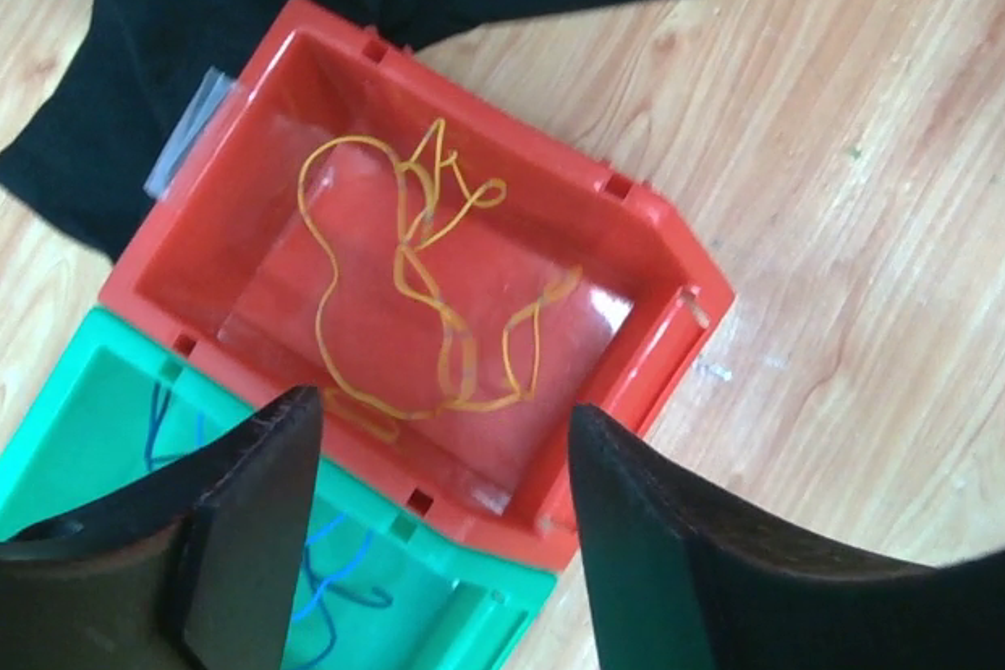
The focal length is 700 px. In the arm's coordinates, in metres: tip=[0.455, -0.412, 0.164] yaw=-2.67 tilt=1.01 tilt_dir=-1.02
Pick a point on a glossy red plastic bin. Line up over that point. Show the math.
Glossy red plastic bin: at (389, 251)
Going straight down, the gripper lands at: (489, 411)
Error right in the image: about -0.043 m
Error up in the image: about 0.066 m
Image right, in the arm's axes = (cos(yaw), sin(yaw)) = (cos(-2.67), sin(-2.67)) = (-0.891, -0.454)
Image up, in the arm's axes = (-sin(yaw), cos(yaw)) = (0.454, -0.891)
Move = error right * image right + error up * image up = -0.043 * (-0.891, -0.454) + 0.066 * (0.454, -0.891) = (0.068, -0.039) m
New position = tip + move = (0.455, -0.412) + (0.068, -0.039) = (0.523, -0.451) m
Distance to move = sqrt(0.068^2 + (-0.039)^2) = 0.078 m
Lined up to begin with (within 0.02 m)? 0.078 >= 0.02, so no
